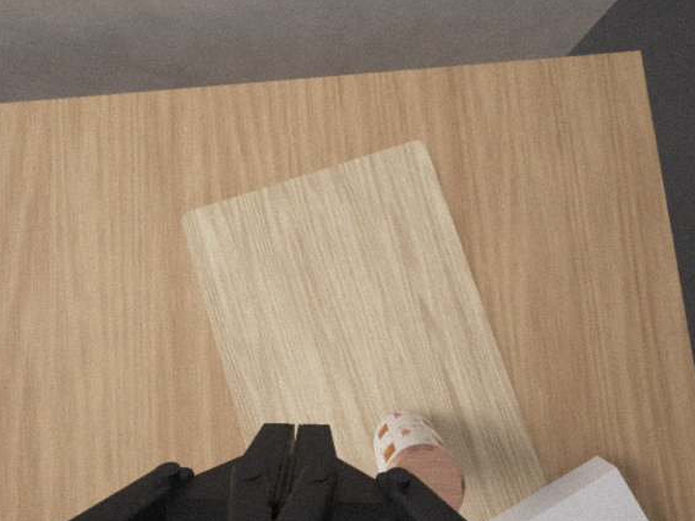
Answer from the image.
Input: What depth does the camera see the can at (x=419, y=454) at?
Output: 14.2 inches.
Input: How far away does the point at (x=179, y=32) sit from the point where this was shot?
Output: 22.1 inches.
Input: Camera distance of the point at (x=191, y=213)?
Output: 19.7 inches.
